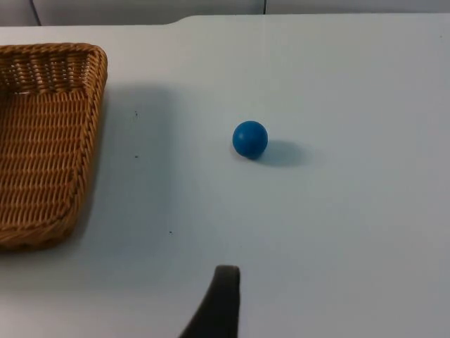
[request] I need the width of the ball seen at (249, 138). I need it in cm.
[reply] 4.1 cm
